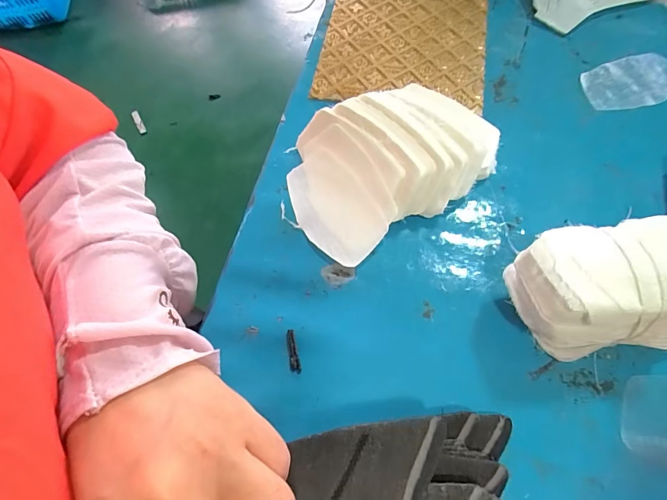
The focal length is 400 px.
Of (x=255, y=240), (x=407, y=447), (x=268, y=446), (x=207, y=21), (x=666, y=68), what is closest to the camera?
(x=268, y=446)

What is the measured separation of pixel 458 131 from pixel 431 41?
0.141 metres

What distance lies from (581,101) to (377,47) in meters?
0.181

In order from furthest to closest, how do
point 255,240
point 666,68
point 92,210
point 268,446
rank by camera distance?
point 666,68 > point 255,240 > point 92,210 > point 268,446

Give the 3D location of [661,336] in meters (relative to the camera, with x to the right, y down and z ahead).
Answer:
(0.187, 0.050, 0.226)

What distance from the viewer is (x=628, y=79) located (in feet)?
1.111

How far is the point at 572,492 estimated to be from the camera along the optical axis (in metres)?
0.222

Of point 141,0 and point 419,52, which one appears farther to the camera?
point 141,0

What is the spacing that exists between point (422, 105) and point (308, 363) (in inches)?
7.79

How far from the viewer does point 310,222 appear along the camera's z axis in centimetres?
29.4

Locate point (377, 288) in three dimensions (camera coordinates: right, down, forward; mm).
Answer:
(31, 27, 278)

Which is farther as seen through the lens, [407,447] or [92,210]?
[92,210]

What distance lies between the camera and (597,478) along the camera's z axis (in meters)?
0.224

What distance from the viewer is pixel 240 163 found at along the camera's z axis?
119.1 cm

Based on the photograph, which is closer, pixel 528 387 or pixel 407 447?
pixel 407 447

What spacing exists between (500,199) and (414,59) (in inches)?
6.08

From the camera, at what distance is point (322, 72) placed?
1.178 ft

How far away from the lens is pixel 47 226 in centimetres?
22.0

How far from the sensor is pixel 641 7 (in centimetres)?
37.0

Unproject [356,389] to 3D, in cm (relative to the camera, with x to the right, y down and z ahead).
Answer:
(1.5, 8.9, 25.2)

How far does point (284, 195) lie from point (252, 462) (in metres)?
0.195

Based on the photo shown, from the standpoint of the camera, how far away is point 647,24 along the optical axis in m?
0.361

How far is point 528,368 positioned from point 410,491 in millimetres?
111
